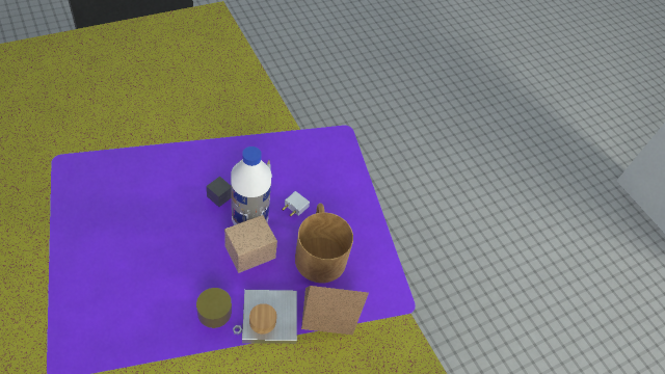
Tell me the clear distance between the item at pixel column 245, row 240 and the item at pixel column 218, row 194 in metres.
Roughly 0.083 meters.
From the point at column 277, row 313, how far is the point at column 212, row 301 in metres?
Roughly 0.107 meters.
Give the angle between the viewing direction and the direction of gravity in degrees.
Roughly 37 degrees.
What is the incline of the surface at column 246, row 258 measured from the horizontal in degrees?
Roughly 89 degrees.
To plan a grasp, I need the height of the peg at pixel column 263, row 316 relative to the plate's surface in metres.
Roughly 0.020 meters.
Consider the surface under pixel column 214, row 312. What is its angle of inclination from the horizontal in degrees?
Roughly 0 degrees.
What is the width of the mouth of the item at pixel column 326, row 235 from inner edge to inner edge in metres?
Roughly 0.090 meters.
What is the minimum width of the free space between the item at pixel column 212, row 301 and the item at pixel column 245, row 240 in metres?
Roughly 0.053 meters.
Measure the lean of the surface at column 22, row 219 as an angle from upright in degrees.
Roughly 90 degrees.
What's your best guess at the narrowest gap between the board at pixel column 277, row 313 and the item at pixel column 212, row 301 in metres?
Roughly 0.019 meters.
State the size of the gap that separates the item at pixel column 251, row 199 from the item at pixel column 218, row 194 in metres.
Roughly 0.021 meters.
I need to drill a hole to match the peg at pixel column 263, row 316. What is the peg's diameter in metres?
Roughly 0.043 meters.
